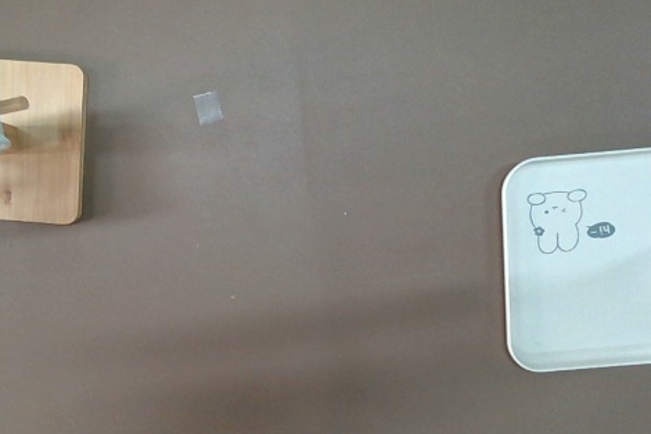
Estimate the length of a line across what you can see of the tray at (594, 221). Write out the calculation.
True size ≈ 21.8 cm
Opposite edges: (592, 154), (600, 366)
Apparent size = √((600 - 592)² + (366 - 154)²) = 212 px
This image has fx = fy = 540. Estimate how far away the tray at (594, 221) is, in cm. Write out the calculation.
Depth = focal length × true size / apparent size = 540 × 21.8 / 212 = 55.5 cm
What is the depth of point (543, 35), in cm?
52.4
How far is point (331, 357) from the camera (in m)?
0.565
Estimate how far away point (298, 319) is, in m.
0.562
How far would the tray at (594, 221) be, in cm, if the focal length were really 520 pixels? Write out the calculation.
Depth = focal length × true size / apparent size = 520 × 21.8 / 212 = 53.5 cm
